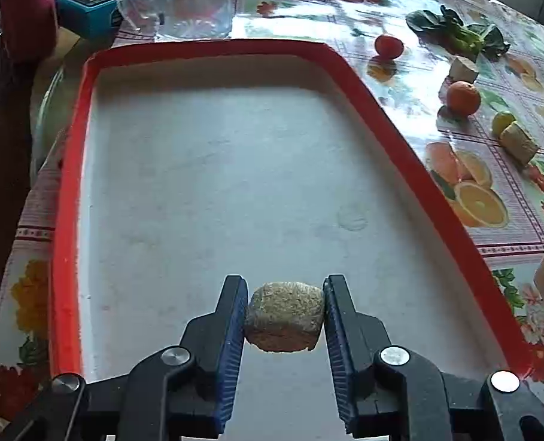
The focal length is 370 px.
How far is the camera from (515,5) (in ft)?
4.484

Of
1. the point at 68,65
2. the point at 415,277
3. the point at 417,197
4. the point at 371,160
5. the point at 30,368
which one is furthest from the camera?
the point at 68,65

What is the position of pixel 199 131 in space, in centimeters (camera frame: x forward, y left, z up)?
(24.8, 5.1, 6.1)

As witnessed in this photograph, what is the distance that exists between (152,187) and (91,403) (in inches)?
6.27

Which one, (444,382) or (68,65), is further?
(68,65)

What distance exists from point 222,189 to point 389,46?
0.871ft

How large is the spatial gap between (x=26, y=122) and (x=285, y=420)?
0.323m

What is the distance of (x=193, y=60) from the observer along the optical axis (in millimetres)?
281

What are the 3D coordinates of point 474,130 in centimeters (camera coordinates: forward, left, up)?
(31.2, -19.7, 8.5)

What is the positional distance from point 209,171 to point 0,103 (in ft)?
0.879

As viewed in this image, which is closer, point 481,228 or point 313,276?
point 313,276

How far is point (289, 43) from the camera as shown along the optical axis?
0.293m

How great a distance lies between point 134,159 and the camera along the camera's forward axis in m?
0.224

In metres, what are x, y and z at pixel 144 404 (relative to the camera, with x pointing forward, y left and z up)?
(0.067, 0.027, -0.039)

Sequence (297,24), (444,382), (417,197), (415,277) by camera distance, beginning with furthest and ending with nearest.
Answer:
(297,24), (417,197), (415,277), (444,382)

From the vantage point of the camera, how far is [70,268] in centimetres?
15.6

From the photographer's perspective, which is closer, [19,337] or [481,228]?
[19,337]

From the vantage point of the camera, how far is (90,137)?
0.222 meters

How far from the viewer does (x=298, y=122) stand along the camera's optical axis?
27.0 cm

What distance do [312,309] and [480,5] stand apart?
2.315 feet

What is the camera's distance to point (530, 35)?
51.5 centimetres

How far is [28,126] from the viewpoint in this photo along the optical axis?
0.905 feet

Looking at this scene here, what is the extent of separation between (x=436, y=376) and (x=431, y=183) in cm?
16.3
